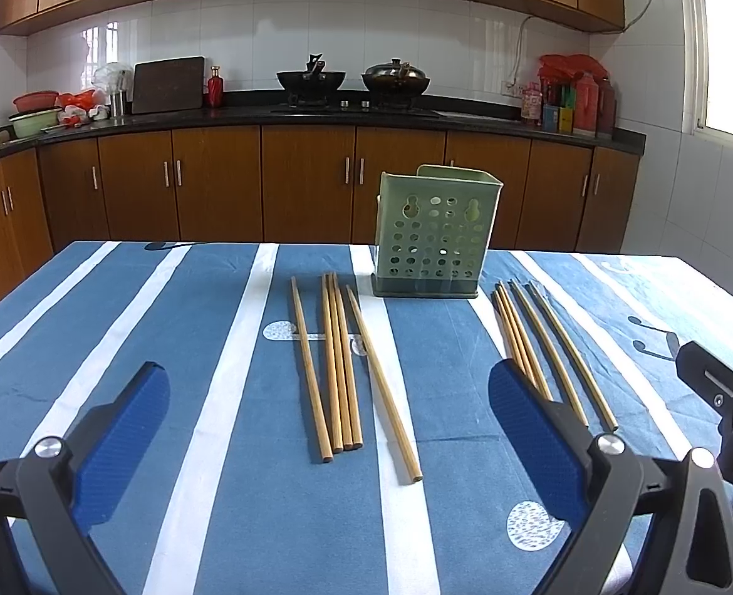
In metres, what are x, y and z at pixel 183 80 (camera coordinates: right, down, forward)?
(-0.959, -1.144, 1.640)

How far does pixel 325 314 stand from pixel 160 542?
278 millimetres

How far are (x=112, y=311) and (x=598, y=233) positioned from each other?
84.54 inches

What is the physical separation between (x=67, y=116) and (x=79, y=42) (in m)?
0.537

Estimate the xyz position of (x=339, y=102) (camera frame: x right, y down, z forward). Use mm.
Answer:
(-114, -897, 1613)

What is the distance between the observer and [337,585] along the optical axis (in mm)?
169

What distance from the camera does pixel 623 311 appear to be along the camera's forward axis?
45.8 centimetres

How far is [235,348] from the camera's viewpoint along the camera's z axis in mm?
346

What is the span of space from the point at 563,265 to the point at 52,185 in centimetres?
203.7

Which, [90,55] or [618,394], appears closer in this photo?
[618,394]

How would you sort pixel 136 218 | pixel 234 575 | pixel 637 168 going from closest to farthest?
pixel 234 575 < pixel 136 218 < pixel 637 168

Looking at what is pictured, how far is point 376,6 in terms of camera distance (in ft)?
5.351

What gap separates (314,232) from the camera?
1637 mm

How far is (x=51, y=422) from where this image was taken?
0.722 feet

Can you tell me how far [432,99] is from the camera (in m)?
1.924

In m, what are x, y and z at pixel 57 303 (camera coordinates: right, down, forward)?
(-0.375, 0.018, 0.359)

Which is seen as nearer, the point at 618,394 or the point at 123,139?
the point at 618,394

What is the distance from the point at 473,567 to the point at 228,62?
7.255 ft

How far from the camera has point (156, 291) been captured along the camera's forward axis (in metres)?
0.416

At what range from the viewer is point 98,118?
63.05 inches

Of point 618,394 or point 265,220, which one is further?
point 265,220

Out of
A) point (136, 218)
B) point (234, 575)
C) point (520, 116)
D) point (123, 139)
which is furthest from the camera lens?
point (520, 116)

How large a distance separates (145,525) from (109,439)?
169 mm
